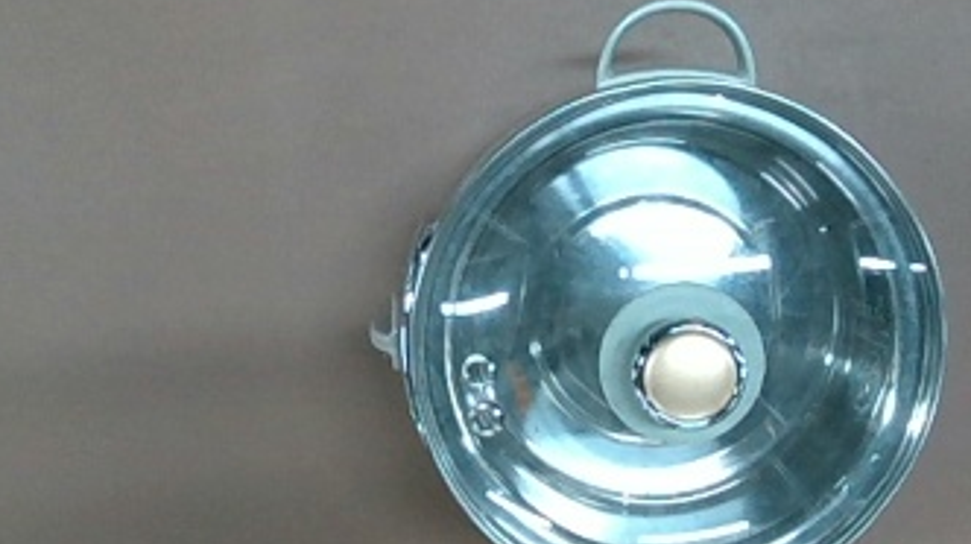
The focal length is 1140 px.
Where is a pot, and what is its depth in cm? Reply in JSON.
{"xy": [679, 361], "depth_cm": 46.1}
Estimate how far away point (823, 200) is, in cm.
54.1
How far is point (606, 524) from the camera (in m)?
0.557
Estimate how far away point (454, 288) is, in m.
0.532
